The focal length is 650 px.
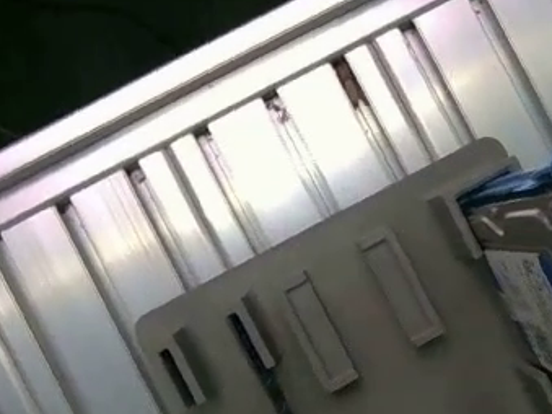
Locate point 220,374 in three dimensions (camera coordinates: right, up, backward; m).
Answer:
(-0.027, -0.083, -0.322)

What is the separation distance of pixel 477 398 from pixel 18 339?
0.23m

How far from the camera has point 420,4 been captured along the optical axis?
0.33 meters

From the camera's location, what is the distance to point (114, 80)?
46.84 inches

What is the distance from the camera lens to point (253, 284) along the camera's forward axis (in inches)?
12.70

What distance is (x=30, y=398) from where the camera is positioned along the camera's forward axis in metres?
0.34

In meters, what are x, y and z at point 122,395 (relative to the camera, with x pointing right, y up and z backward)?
(-0.077, -0.096, -0.334)

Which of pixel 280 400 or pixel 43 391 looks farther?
pixel 43 391

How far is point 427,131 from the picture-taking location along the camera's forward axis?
0.33 meters

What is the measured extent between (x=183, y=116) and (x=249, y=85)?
0.124 ft

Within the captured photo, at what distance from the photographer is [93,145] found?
0.34m

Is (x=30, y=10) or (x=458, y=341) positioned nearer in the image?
(x=458, y=341)

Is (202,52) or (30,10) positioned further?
(30,10)

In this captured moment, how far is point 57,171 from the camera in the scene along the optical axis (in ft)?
1.12

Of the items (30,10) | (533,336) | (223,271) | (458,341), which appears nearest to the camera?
(533,336)

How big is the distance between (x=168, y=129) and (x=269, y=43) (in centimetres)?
6.8

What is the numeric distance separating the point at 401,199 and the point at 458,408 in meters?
0.11

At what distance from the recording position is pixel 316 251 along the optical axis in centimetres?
32.1

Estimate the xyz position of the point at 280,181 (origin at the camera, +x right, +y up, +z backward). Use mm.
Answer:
(3, 13, -332)

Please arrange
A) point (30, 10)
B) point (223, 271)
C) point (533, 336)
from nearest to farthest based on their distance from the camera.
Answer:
point (533, 336) < point (223, 271) < point (30, 10)

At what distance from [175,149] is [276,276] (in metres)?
0.08

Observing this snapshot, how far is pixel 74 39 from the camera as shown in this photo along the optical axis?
1197mm

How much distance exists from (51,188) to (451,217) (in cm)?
20.2
